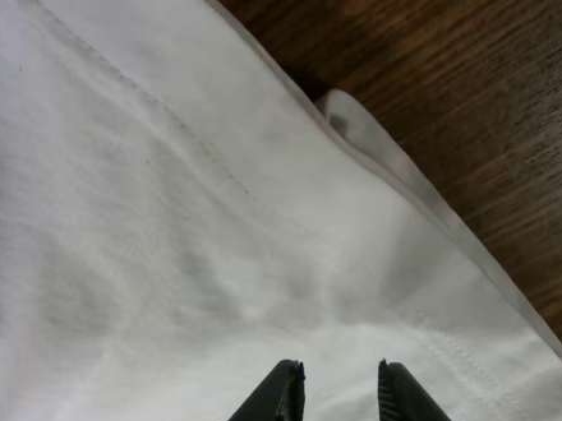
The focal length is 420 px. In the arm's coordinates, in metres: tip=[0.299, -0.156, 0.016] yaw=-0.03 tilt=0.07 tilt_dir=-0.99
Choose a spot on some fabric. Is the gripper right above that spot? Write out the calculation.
Fabric: at (179, 244)
Spot straight below the gripper: (337, 311)
Gap right in the picture ≈ -0.041 m
Gap up in the picture ≈ 0.022 m
Picture right, in the arm's axes = (cos(yaw), sin(yaw)) = (cos(-0.03), sin(-0.03)) = (1.000, -0.030)
Picture up, in the arm's axes = (-sin(yaw), cos(yaw)) = (0.030, 1.000)
Move = gap right * picture right + gap up * picture up = -0.041 * (1.000, -0.030) + 0.022 * (0.030, 1.000) = (-0.040, 0.023) m
New position = tip + move = (0.299, -0.156) + (-0.040, 0.023) = (0.259, -0.133) m
Length of the move = sqrt((-0.040)^2 + 0.023^2) = 0.046 m
Lined up (within 0.02 m)? 0.046 >= 0.02, so no
